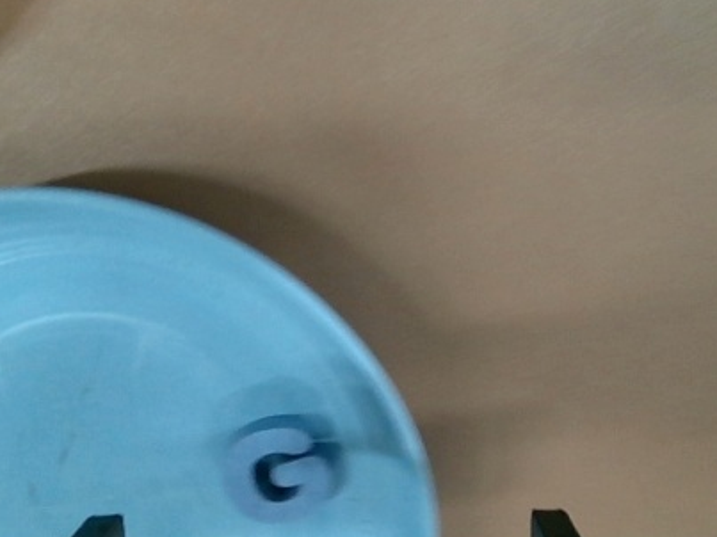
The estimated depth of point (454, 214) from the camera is 18.6 centimetres.
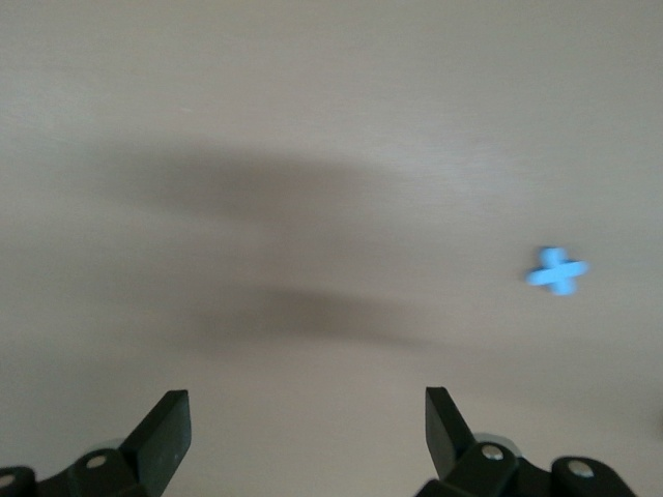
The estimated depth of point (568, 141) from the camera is 22.7 centimetres.
